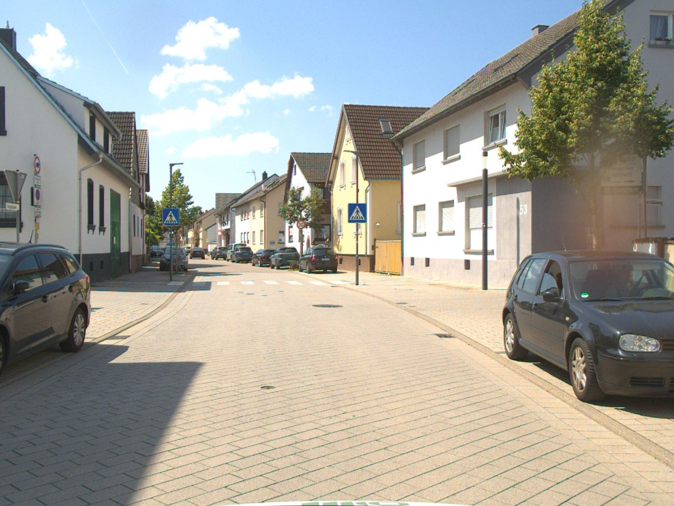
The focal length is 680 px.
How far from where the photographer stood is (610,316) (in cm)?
679

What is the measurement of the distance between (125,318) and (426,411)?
9637 mm

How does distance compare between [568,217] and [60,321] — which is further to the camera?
[568,217]

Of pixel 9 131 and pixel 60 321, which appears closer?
pixel 60 321

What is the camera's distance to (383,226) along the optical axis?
39430 millimetres

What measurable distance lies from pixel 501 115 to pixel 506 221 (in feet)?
12.3

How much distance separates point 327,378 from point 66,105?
66.4 feet

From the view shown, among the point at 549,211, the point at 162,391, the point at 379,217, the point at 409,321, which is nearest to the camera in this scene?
the point at 162,391

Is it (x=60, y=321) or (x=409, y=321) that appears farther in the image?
(x=409, y=321)

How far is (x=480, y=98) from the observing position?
25.6 metres

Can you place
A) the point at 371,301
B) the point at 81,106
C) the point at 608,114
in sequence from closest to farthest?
1. the point at 608,114
2. the point at 371,301
3. the point at 81,106

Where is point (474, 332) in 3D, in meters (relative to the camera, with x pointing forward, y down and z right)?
(12.12, 1.33, 2.42)

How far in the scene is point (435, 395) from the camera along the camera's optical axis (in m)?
7.01

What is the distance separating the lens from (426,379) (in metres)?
7.87

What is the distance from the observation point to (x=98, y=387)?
7.41 m

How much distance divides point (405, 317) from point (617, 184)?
19.3 ft

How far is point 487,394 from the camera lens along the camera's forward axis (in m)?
7.15

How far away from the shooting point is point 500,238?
24.2 m

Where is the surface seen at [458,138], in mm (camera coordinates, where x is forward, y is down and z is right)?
(27722, -4404, 4953)

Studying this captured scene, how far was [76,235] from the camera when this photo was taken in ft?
76.9

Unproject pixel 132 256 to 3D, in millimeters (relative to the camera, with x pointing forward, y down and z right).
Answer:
(37956, 198, -11518)

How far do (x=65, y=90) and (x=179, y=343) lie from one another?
17.0 metres

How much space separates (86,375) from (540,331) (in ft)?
18.2
